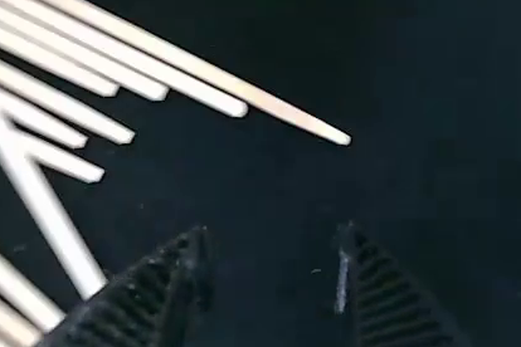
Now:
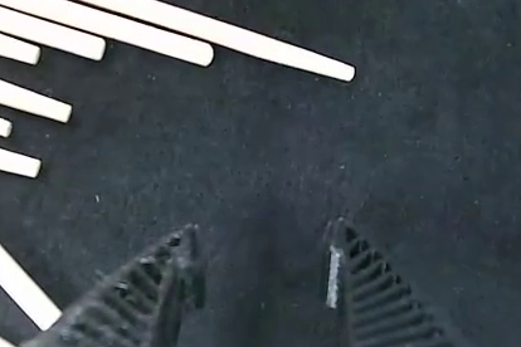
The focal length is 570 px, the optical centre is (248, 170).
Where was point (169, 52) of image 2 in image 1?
[212, 103]
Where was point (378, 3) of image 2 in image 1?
[375, 89]
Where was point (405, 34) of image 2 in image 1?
[393, 115]
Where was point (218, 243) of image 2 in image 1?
[229, 253]
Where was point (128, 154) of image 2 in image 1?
[172, 175]
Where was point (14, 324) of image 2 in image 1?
[66, 293]
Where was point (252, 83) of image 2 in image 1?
[272, 135]
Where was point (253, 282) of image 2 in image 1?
[252, 288]
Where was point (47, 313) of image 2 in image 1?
[92, 288]
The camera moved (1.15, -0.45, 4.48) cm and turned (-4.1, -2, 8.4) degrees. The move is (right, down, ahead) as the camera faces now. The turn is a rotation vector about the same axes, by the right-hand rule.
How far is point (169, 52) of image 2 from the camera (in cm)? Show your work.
In image 1: (212, 103)
Lens distortion: small
With the camera's turn undone = (212, 103) rotated by (4.1, 2, -8.4) degrees = (219, 66)
Shift in x = 219 - 169 = 50 px
Pixels from centre = 219 - 248 = -29 px
Depth = (focal length × move right - pixels from centre × move ahead) / shift = (570 × 1.15 - (-29) × 4.48) / 50 = (655.5 - (-129.92)) / 50 = 785.42 / 50 = 15.7 cm
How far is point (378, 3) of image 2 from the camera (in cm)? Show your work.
In image 1: (375, 89)
Lens distortion: small
With the camera's turn undone = (375, 89) rotated by (4.1, 2, -8.4) degrees = (381, 27)
Shift in y = 27 - 3 = 24 px
Pixels from centre = 27 - 170 = -143 px
Depth = (focal length × move down - pixels from centre × move ahead) / shift = (570 × (-0.45) - (-143) × 4.48) / 24 = (-256.5 - (-640.64)) / 24 = 384.14 / 24 = 16.0 cm
